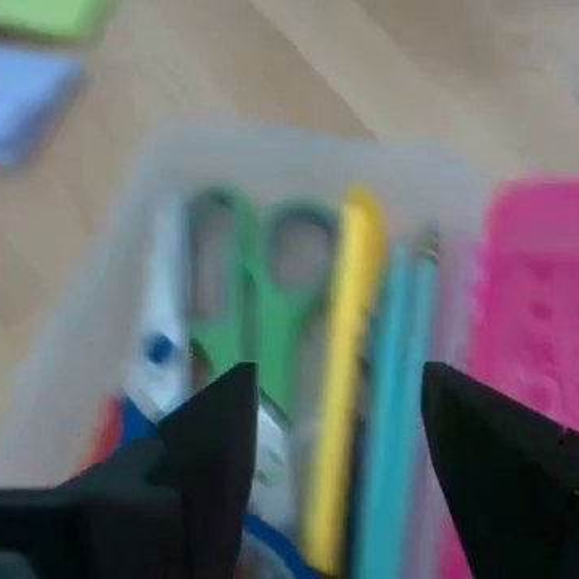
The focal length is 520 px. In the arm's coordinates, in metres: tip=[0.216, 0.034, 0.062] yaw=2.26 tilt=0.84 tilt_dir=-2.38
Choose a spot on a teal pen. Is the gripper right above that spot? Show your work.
Teal pen: pixel (396, 386)
Spot straight below the gripper: (339, 444)
Gap right in the picture ≈ 0.020 m
Gap up in the picture ≈ 0.018 m
Picture right, in the arm's axes = (cos(yaw), sin(yaw)) = (cos(2.26), sin(2.26)) = (-0.636, 0.772)
Picture up, in the arm's axes = (-sin(yaw), cos(yaw)) = (-0.772, -0.636)
Move = gap right × picture right + gap up × picture up = 0.020 × (-0.636, 0.772) + 0.018 × (-0.772, -0.636) = (-0.027, 0.004) m
New position = tip + move = (0.216, 0.034) + (-0.027, 0.004) = (0.189, 0.038) m
Length of the move = √((-0.027)² + 0.004²) = 0.027 m
Lined up (within 0.02 m)? 0.027 ≥ 0.02, so no
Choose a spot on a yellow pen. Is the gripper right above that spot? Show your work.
Yellow pen: pixel (338, 369)
Spot straight below the gripper: (339, 444)
Gap right in the picture ≈ 0.001 m
Gap up in the picture ≈ 0.024 m
Picture right, in the arm's axes = (cos(yaw), sin(yaw)) = (cos(2.26), sin(2.26)) = (-0.636, 0.772)
Picture up, in the arm's axes = (-sin(yaw), cos(yaw)) = (-0.772, -0.636)
Move = gap right × picture right + gap up × picture up = 0.001 × (-0.636, 0.772) + 0.024 × (-0.772, -0.636) = (-0.019, -0.014) m
New position = tip + move = (0.216, 0.034) + (-0.019, -0.014) = (0.197, 0.020) m
Length of the move = √((-0.019)² + (-0.014)²) = 0.024 m
Lined up (within 0.02 m)? 0.024 ≥ 0.02, so no
